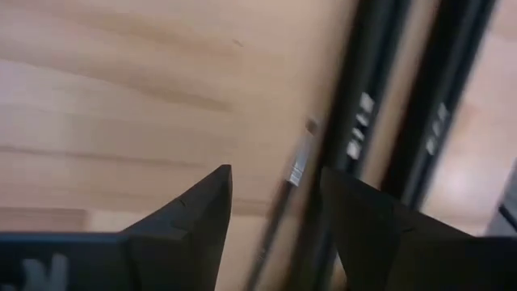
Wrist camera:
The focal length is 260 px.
> Should a rope on the black frame rail at (360, 89) be pulled rightwards to centre it in the frame?
no
> Would a sideways shift to the camera's left take the gripper toward or away from the black frame rail at (360, 89)?
away from
